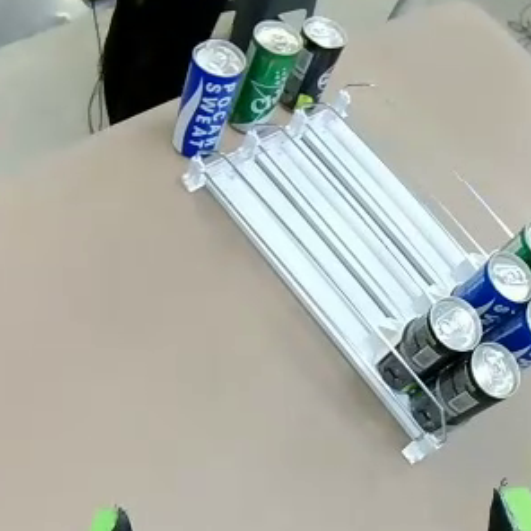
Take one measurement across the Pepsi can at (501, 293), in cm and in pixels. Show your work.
Physical size ≈ 5.2 cm
Edges: (479, 270), (519, 311)
Size in pixels = √((519 − 479)² + (311 − 270)²) = 57 px
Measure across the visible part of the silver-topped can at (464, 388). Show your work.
Physical size ≈ 4.8 cm
Edges: (451, 367), (480, 412)
Size in pixels = √((480 − 451)² + (412 − 367)²) = 54 px
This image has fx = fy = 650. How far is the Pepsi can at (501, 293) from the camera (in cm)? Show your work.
Distance from the camera = focal length × physical size / size in pixels = 650 × 5.2 / 57 = 59.3 cm
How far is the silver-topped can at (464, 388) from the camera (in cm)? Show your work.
Distance from the camera = focal length × physical size / size in pixels = 650 × 4.8 / 54 = 57.8 cm
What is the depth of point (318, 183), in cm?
71.9
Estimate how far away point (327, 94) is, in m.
0.792
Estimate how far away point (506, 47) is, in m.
0.978
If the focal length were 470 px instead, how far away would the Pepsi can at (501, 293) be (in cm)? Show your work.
Distance from the camera = focal length × physical size / size in pixels = 470 × 5.2 / 57 = 42.9 cm
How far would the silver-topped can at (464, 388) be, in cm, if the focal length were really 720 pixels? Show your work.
Distance from the camera = focal length × physical size / size in pixels = 720 × 4.8 / 54 = 64.0 cm
